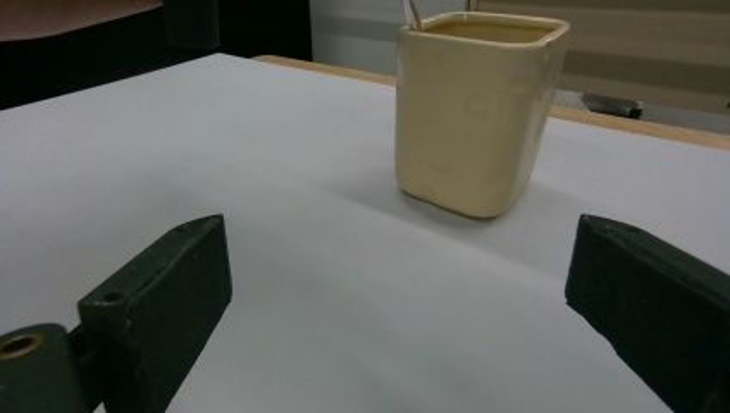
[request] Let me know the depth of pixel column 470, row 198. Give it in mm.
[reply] About 229 mm from the camera.
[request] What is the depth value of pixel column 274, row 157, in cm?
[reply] Pixel column 274, row 157 sits about 32.5 cm away.
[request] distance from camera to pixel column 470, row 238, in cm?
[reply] 23.0 cm from the camera.
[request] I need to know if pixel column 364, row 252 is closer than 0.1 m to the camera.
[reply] No
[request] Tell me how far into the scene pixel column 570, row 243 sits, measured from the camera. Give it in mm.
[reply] 223 mm from the camera.
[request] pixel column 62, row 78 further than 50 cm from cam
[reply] Yes
